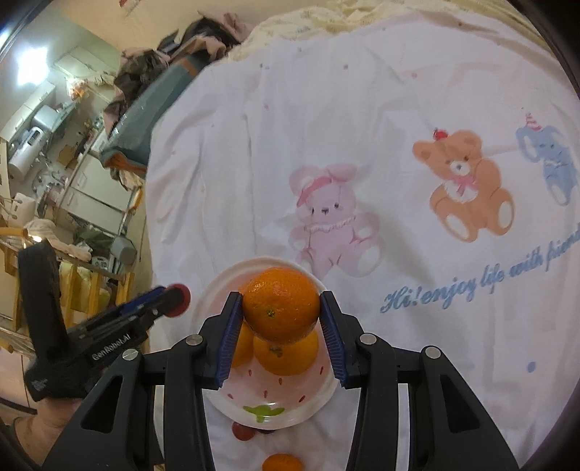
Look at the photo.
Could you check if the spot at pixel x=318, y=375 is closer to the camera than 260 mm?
Yes.
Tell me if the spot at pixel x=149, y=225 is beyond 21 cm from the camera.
Yes.
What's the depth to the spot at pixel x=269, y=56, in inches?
15.7 in.
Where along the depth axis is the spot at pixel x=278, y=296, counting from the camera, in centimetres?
10.2 cm.
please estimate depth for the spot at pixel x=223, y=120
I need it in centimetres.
43.4 cm.
